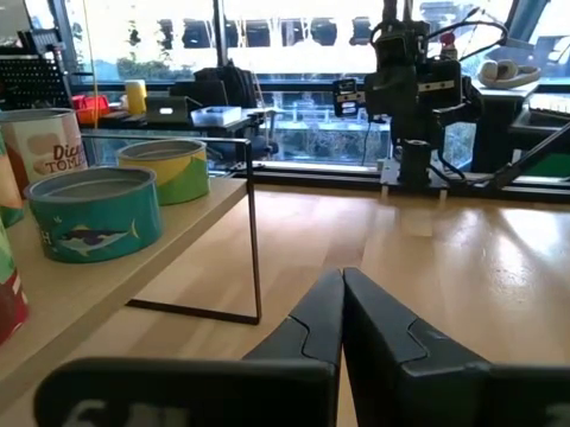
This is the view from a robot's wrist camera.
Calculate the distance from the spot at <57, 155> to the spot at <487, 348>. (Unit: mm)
392mm.

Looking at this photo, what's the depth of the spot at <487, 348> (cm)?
33.6cm.

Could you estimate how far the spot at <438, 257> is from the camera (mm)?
494mm.

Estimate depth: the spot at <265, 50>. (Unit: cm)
310.2cm.

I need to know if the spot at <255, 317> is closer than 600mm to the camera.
Yep.

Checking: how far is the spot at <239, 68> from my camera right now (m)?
2.763m.

